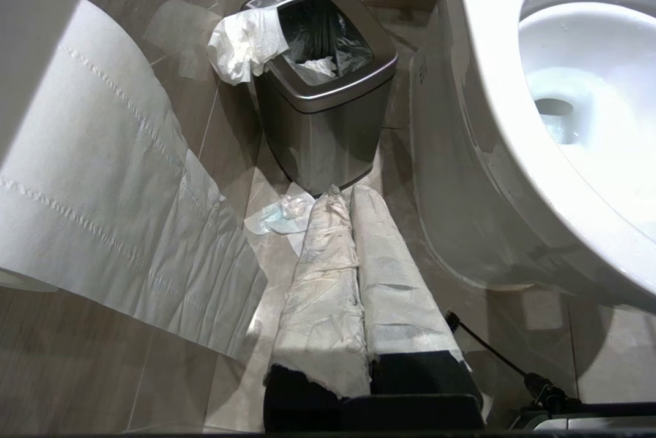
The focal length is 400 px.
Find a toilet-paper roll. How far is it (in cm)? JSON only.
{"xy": [68, 193], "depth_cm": 13.8}
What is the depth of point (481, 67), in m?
0.389
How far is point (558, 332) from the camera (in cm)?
70.6
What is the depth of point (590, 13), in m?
0.500
